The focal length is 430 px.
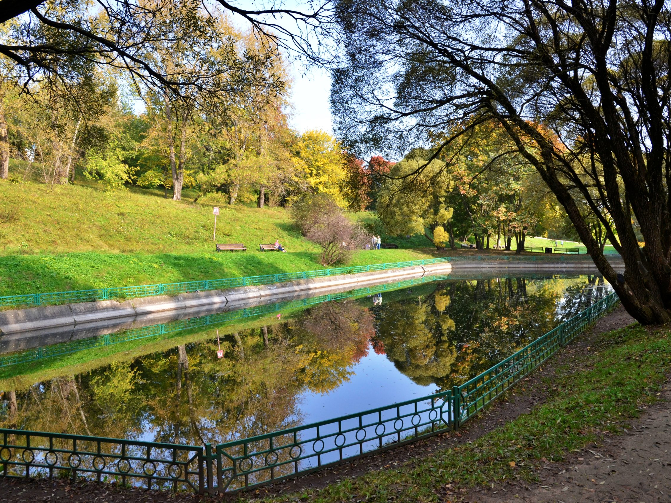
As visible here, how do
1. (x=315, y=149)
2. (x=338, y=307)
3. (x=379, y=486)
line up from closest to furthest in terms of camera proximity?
(x=379, y=486) → (x=338, y=307) → (x=315, y=149)

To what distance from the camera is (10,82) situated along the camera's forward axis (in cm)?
808

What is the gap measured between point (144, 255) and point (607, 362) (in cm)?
2203

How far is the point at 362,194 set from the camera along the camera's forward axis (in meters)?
11.9

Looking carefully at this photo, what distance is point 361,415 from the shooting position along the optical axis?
615 centimetres

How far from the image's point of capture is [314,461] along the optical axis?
742 centimetres

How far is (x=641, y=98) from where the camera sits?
40.2 feet

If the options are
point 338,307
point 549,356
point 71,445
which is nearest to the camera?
point 71,445

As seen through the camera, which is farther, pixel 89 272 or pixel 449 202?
pixel 449 202

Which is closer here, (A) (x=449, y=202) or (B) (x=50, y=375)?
(B) (x=50, y=375)

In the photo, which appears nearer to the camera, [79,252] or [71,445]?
[71,445]

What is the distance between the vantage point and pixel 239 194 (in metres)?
42.3

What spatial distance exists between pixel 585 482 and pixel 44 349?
50.9ft

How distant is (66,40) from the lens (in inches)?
288

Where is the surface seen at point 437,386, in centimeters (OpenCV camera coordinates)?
(262, 346, 1109)

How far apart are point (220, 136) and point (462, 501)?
329 inches

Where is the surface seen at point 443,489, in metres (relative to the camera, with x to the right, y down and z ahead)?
(1.21, 2.67, 4.85)

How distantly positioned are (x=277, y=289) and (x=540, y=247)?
40731 millimetres

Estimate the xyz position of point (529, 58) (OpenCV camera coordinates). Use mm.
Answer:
(4578, -4553, 10144)

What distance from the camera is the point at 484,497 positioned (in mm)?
4603

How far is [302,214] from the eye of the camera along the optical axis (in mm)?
36374

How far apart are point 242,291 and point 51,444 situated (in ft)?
61.0

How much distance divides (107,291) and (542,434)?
59.0 feet
